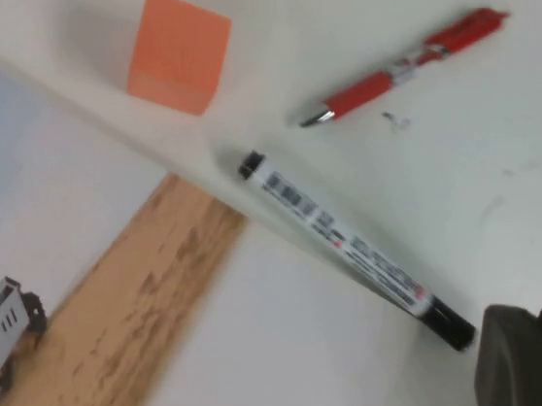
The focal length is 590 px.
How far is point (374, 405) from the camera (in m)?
0.279
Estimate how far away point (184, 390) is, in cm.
24.9
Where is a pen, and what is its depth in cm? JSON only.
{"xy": [482, 22], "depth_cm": 31.5}
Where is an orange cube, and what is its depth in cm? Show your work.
Pixel: (182, 40)
Edge pixels: (166, 105), (191, 4)
Size in the image = √((191 - 166)² + (105 - 4)²) = 104 px
Actual size ≈ 4.2 cm
Distance = focal length × actual size / size in the image = 590 × 4.2 / 104 = 23.8 cm
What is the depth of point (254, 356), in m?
0.263
